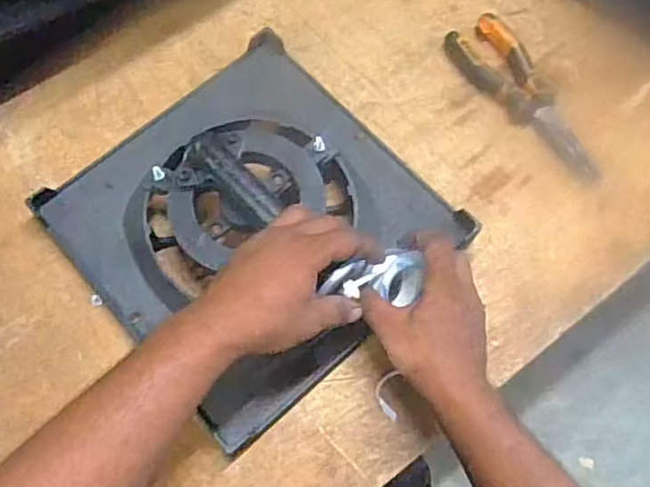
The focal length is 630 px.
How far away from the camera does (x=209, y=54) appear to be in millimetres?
657

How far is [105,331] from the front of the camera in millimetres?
559

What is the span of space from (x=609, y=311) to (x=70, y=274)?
1.22 meters

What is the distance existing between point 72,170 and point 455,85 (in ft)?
1.32

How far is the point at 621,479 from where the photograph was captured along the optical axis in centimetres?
136.1

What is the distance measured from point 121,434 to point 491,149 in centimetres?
45.4

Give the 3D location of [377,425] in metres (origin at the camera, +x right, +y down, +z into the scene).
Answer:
(0.045, 0.157, 0.548)

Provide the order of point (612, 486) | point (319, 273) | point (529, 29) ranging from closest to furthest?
point (319, 273) → point (529, 29) → point (612, 486)

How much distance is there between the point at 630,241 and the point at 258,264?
0.38 metres

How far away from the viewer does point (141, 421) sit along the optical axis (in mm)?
356

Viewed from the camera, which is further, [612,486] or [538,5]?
[612,486]

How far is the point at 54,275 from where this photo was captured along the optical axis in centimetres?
57.6

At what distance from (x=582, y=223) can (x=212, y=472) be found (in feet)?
1.35

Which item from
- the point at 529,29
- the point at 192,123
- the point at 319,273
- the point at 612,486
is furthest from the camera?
the point at 612,486

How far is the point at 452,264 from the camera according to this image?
1.633 feet

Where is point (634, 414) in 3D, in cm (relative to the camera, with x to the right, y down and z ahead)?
(66.4, 36.9, 140.0)

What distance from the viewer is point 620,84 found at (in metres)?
0.67

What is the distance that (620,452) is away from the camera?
137.8 centimetres

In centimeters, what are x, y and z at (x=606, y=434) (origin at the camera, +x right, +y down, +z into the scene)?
(60.1, 41.0, 138.6)

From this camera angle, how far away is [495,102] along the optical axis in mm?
654

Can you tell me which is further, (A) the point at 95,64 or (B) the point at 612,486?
(B) the point at 612,486

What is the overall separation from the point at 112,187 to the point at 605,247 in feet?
1.54
